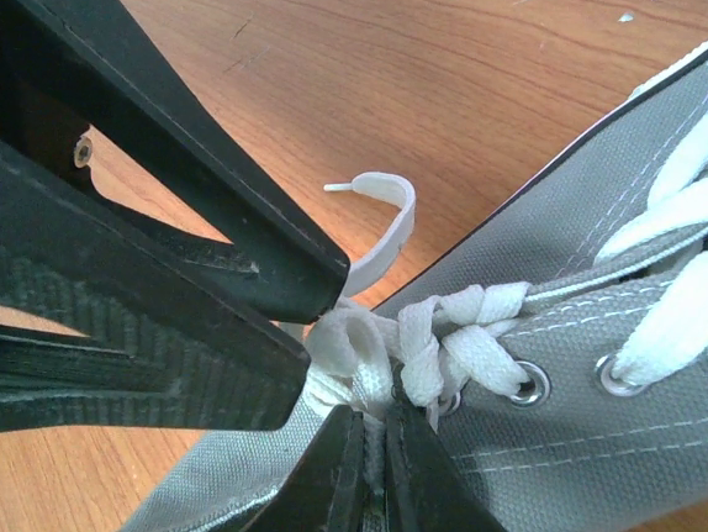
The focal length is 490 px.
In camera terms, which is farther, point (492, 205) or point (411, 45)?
point (411, 45)

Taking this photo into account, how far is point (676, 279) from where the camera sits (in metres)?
0.071

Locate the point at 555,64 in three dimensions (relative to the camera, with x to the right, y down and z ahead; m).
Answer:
(0.067, -0.067, 0.156)

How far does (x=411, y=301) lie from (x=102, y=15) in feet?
0.290

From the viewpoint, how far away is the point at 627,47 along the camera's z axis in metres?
0.145

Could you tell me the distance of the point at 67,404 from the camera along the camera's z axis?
0.226 ft

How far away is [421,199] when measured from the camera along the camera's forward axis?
0.167 m

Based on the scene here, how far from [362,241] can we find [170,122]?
0.359ft

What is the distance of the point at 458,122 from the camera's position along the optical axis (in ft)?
0.555

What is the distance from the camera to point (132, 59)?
0.070 metres

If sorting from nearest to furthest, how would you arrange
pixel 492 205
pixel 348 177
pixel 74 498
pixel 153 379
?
pixel 153 379, pixel 492 205, pixel 348 177, pixel 74 498

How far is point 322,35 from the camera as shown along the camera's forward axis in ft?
0.726

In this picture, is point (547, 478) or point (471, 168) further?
point (471, 168)

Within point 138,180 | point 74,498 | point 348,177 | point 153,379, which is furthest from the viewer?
point 138,180

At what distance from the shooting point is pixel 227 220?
77 mm

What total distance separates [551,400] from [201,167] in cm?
6.8

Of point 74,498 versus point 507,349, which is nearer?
point 507,349

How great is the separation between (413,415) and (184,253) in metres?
0.049

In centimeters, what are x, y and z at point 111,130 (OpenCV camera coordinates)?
(-3.7, -2.1, 7.3)

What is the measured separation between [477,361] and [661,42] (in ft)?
0.407

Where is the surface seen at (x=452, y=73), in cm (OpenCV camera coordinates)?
(3.7, -7.2, 17.7)

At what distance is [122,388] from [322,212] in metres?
0.128

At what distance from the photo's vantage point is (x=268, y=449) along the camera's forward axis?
0.384ft
